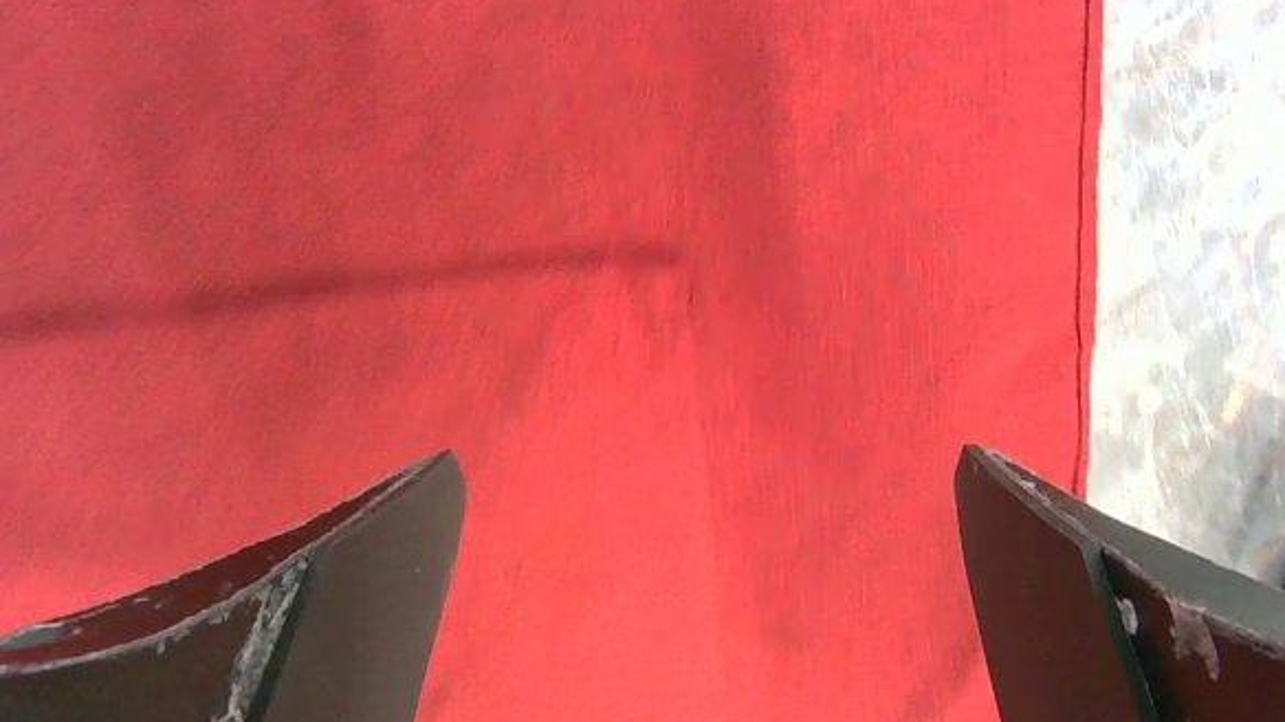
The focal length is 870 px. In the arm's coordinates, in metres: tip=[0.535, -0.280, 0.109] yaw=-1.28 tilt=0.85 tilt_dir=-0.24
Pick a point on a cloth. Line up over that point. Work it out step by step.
Cloth: at (632, 168)
Going straight down, the gripper lands at: (548, 389)
Offset right in the picture: about 0.024 m
Offset up in the picture: about 0.055 m
Picture right, in the arm's axes = (cos(yaw), sin(yaw)) = (cos(-1.28), sin(-1.28)) = (0.287, -0.958)
Picture up, in the arm's axes = (-sin(yaw), cos(yaw)) = (0.958, 0.287)
Move = offset right * picture right + offset up * picture up = 0.024 * (0.287, -0.958) + 0.055 * (0.958, 0.287) = (0.060, -0.007) m
Goal = tip + move = (0.535, -0.280) + (0.060, -0.007) = (0.595, -0.287) m
Length of the move = sqrt(0.060^2 + (-0.007)^2) = 0.060 m
Lined up before the move (within 0.02 m)? 0.060 >= 0.02, so no
